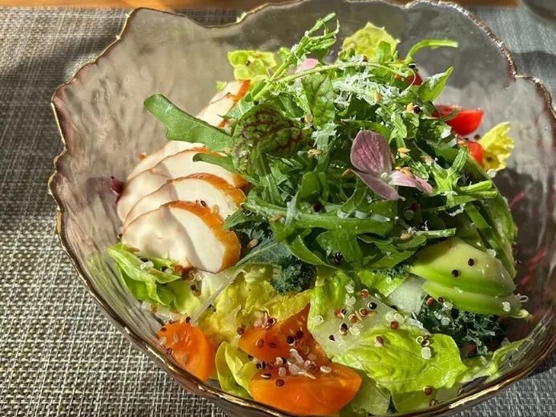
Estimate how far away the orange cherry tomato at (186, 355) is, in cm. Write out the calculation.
Opposite edges: (167, 323), (213, 378)
Physical span ≈ 2.6 cm
Span in the image = √((213 - 167)² + (378 - 323)²) = 72 px
Focal length ≈ 730 px
Distance = focal length × physical span / span in the image = 730 × 2.6 / 72 = 26.4 cm
